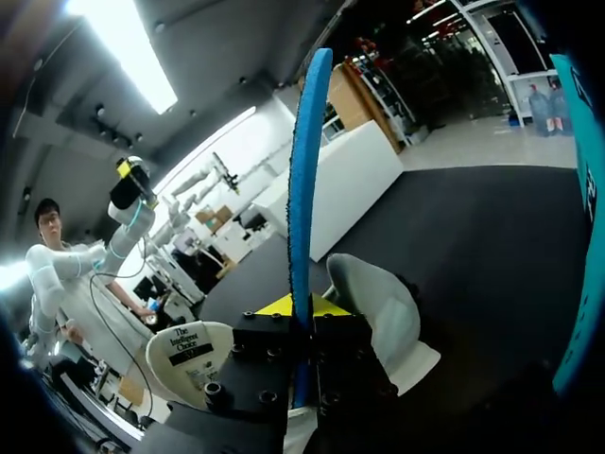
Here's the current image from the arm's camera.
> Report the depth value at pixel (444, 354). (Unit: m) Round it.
0.11 meters, roughly.
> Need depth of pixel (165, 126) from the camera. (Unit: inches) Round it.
Estimated at 128 inches.
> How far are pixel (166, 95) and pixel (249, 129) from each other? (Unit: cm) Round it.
Somewhere around 304 centimeters.
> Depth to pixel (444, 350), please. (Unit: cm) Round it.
It's 11 centimeters away.
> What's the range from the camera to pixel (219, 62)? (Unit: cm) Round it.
It's about 267 centimeters away.
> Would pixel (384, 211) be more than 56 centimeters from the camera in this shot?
no
